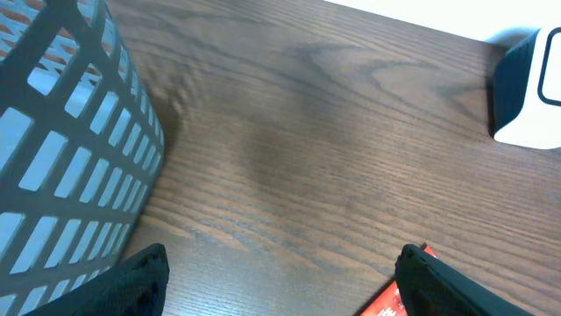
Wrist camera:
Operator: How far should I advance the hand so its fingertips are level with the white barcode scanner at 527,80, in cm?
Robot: 24.8 cm
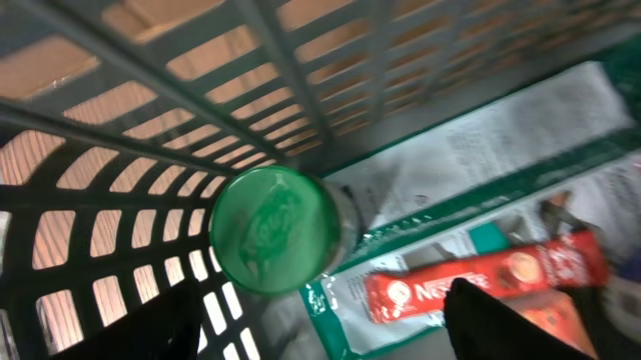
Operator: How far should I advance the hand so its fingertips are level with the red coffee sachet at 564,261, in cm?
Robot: 9.6 cm
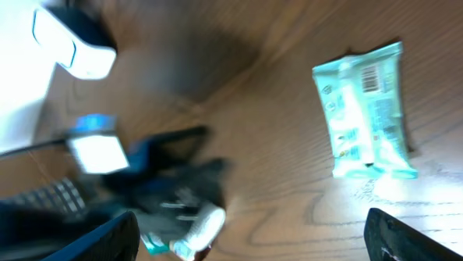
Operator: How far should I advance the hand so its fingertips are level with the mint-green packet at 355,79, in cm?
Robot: 19.2 cm
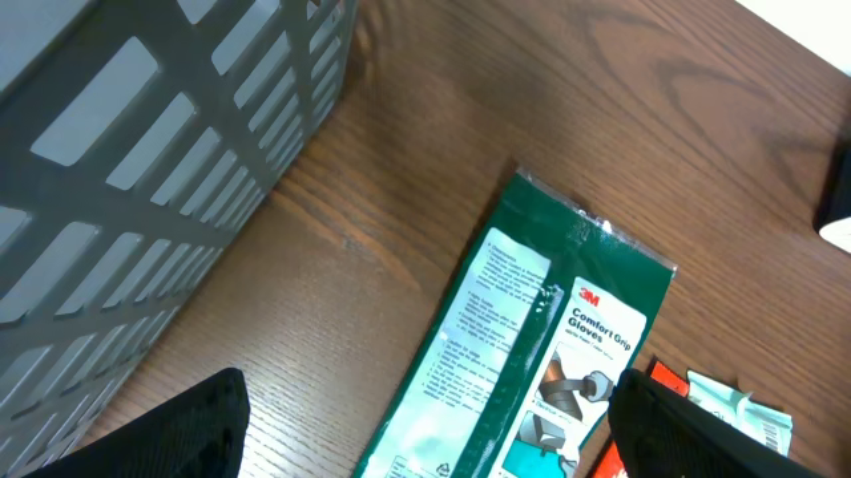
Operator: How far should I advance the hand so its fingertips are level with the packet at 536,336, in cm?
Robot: 15.6 cm
